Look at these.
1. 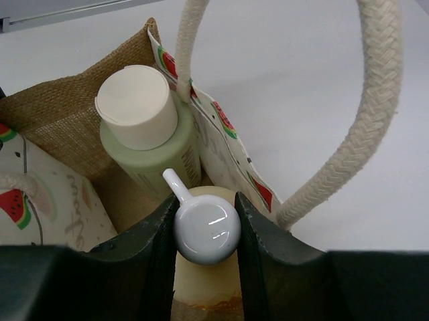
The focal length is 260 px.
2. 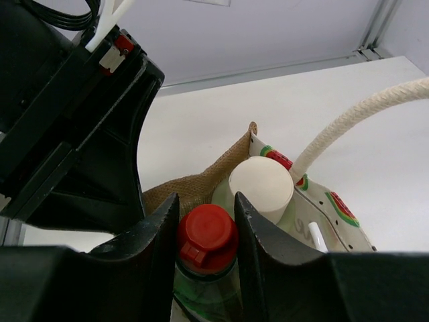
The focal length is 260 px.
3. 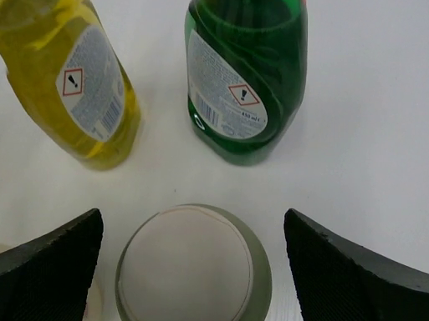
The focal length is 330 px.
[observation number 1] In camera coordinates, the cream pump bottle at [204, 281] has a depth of 15.5 cm.
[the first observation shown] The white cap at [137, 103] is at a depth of 16.3 cm.
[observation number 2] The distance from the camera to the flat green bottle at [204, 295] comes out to 14.6 cm.
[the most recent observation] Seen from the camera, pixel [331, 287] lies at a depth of 9.9 cm.
